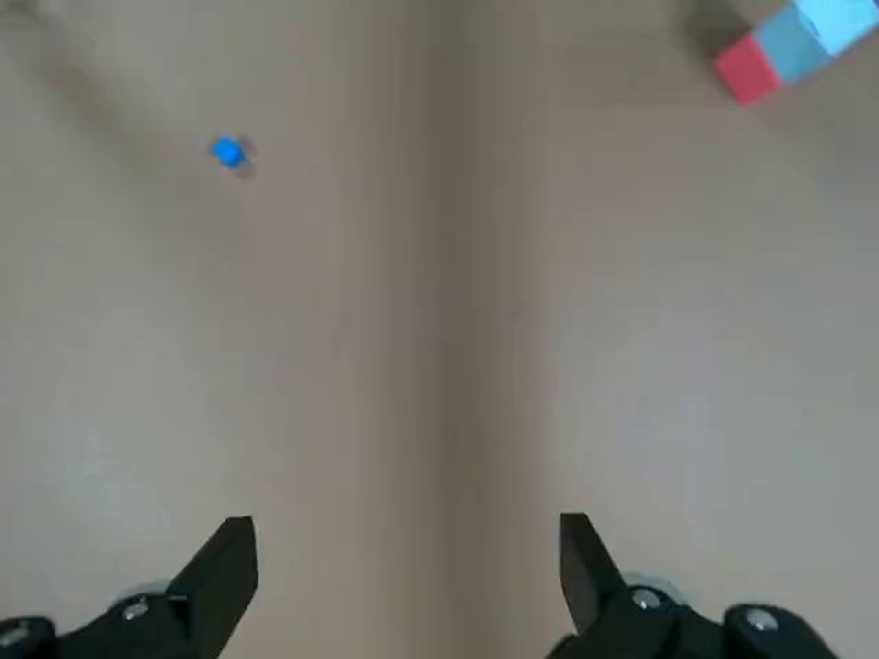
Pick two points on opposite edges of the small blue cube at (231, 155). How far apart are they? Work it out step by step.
Physical size ≈ 3.3 cm
Edges: (216, 140), (240, 164)
Apparent size = √((240 − 216)² + (164 − 140)²) = 34 px
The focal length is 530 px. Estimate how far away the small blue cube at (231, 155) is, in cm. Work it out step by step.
Distance from the camera = focal length × physical size / apparent size = 530 × 3.3 / 34 = 51.4 cm
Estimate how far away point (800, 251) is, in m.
0.580
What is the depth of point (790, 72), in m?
0.465
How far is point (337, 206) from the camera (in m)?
0.579
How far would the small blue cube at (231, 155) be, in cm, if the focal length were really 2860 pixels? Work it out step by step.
Distance from the camera = focal length × physical size / apparent size = 2860 × 3.3 / 34 = 277.6 cm
